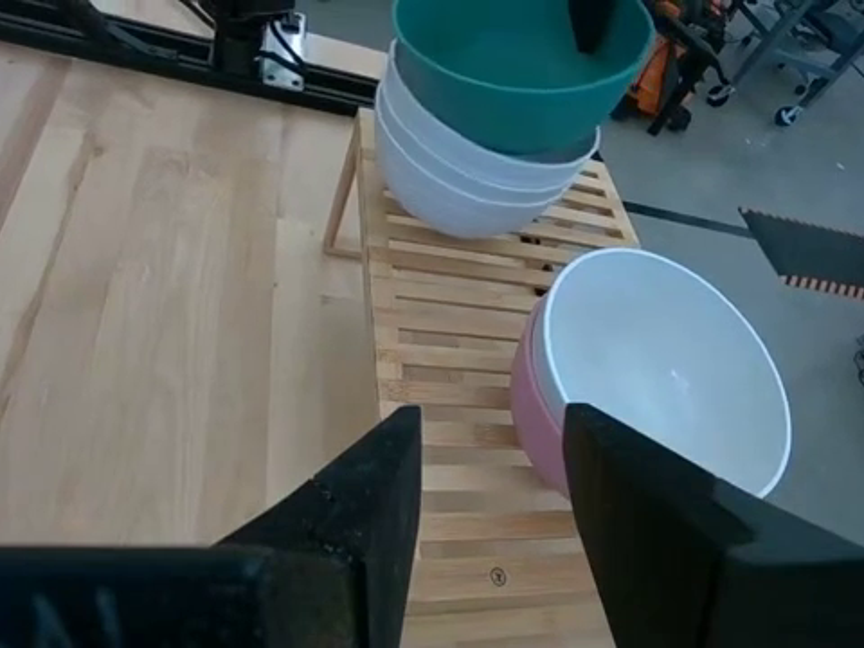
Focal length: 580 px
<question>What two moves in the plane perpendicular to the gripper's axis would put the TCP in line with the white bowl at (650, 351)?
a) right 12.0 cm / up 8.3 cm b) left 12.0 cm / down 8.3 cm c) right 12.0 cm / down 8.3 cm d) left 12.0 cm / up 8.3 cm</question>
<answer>c</answer>
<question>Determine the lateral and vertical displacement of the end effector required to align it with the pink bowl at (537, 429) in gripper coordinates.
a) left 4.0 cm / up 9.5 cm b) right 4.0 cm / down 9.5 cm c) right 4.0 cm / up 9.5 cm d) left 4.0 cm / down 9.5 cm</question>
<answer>b</answer>
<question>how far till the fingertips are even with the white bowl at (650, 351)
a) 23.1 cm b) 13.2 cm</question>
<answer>a</answer>
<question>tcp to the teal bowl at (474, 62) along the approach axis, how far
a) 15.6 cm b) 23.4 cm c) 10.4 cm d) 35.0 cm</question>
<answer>d</answer>
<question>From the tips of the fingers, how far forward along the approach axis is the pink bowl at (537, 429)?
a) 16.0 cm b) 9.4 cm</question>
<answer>a</answer>
